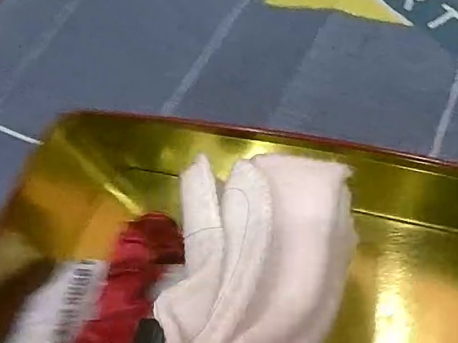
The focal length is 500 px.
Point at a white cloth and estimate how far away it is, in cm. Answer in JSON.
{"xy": [254, 310], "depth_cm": 10.7}
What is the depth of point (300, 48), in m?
0.23
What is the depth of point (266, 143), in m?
0.15
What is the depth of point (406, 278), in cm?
16.7
